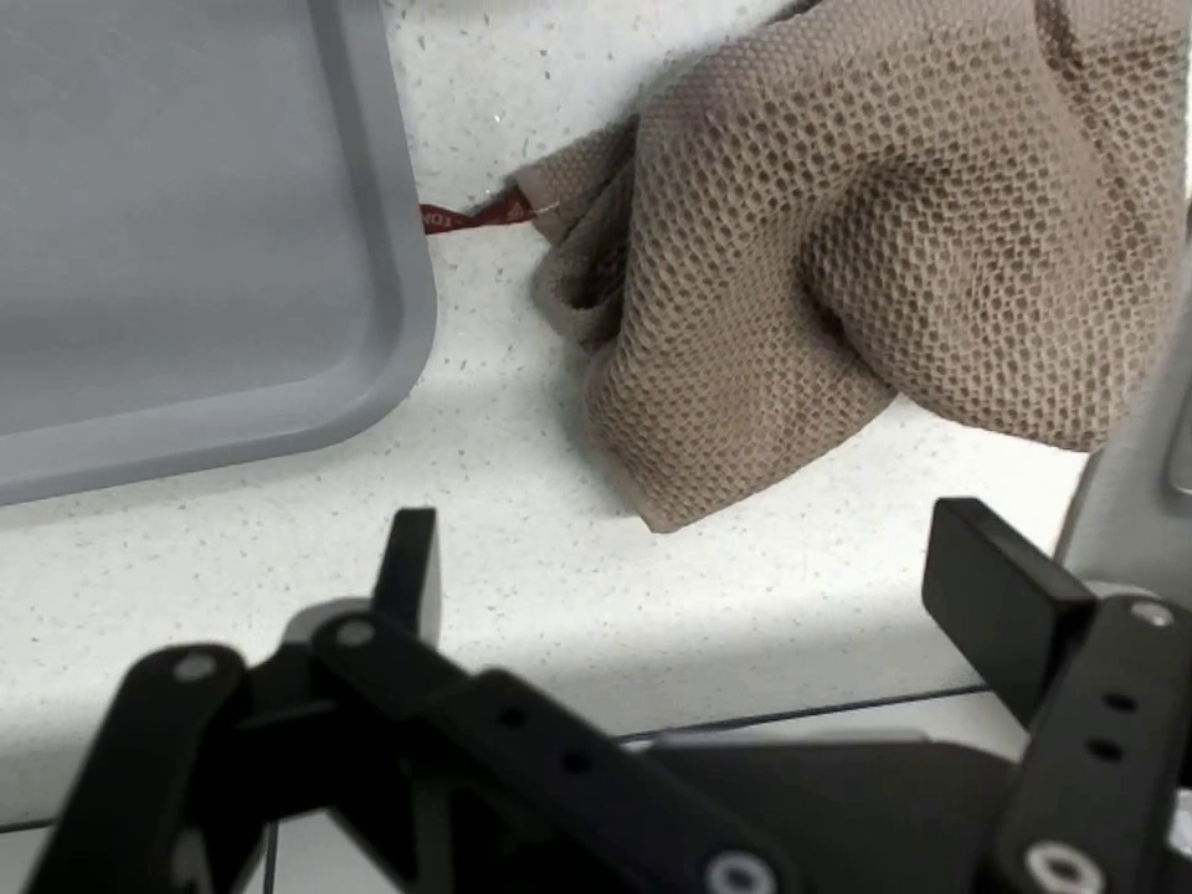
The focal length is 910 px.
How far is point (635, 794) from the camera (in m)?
0.078
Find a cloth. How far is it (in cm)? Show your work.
Pixel: (766, 273)
Edge pixels: (559, 300), (1183, 180)
Size in the image = sqrt((1183 - 559)^2 + (300 - 180)^2) = 635 px
Actual size: about 20.8 cm
Distance = focal length * actual size / size in the image = 910 * 20.8 / 635 = 29.8 cm
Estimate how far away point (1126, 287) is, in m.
0.295
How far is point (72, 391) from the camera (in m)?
0.319
